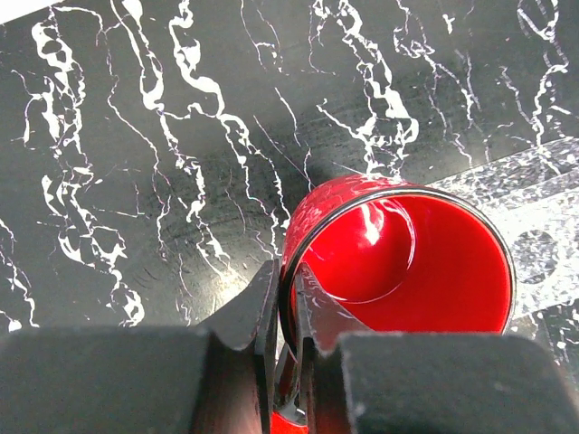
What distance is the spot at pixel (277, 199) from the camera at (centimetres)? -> 30.9
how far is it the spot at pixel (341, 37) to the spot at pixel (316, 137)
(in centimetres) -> 8.8
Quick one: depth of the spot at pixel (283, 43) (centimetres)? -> 29.9
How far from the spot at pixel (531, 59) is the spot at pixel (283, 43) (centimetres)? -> 21.8
